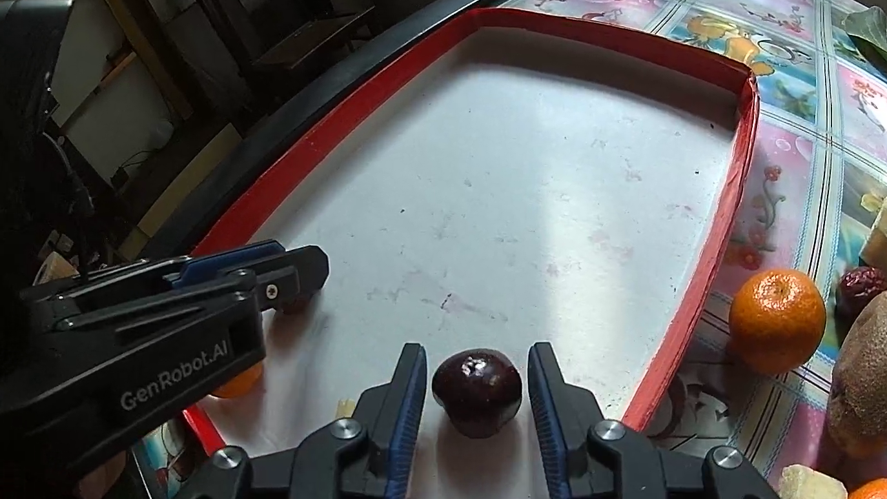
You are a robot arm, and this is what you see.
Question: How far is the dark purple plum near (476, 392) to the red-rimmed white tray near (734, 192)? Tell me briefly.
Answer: Best guess: 113 millimeters.

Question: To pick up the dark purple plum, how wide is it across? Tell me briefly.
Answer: 24 millimeters, roughly.

